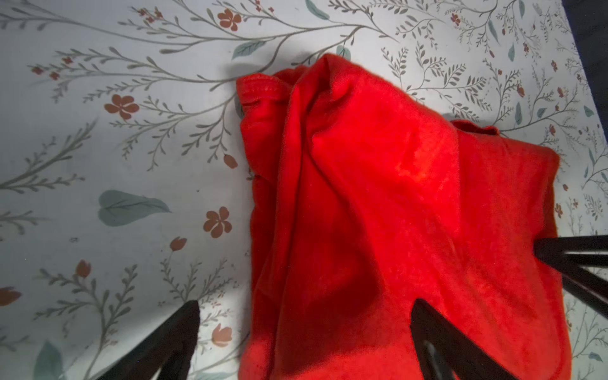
1. Relative to my fingertips, how far to the side is the red cloth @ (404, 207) (centimeters)? Reply in plain English.
6.1cm to the right, more or less.
2. Vertical misalignment, gripper frame, to the red cloth: how much and which way (centimeters)? Reply in plain English.
That's 2.2cm up, gripper frame.
3. So how far away from us is the red cloth in this picture (centimeters)? Reply in plain English.
Looks like 12.7cm.
